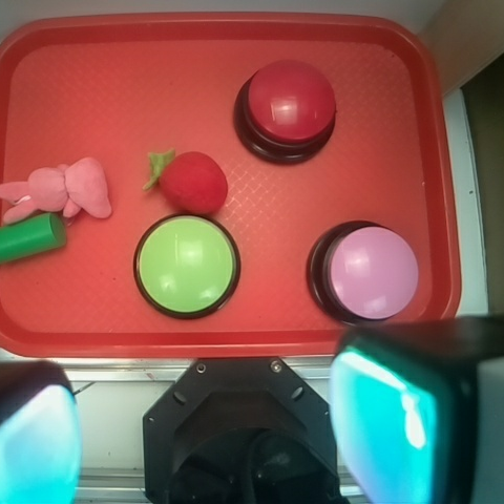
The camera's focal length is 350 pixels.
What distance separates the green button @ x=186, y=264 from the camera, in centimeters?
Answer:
26.2 cm
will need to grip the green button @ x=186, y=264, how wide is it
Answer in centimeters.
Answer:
8.0 cm
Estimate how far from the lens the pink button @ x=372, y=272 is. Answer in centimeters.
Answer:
26.0 cm
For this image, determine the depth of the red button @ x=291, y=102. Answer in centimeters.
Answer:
26.7 cm
